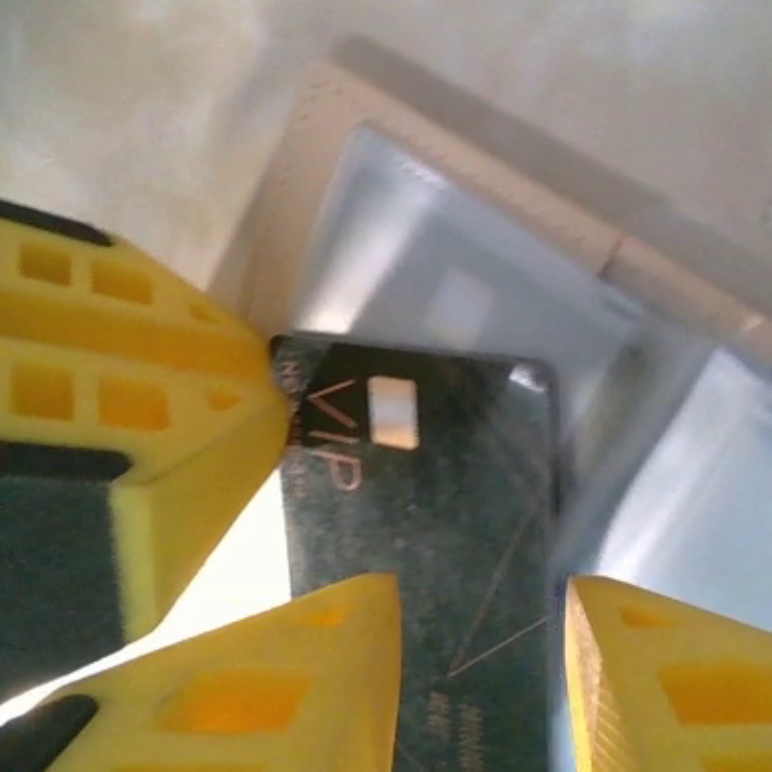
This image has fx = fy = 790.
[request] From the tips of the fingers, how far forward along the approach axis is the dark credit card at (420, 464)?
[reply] 3.3 centimeters
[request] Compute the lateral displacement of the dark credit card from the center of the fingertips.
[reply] 1.0 centimeters to the left
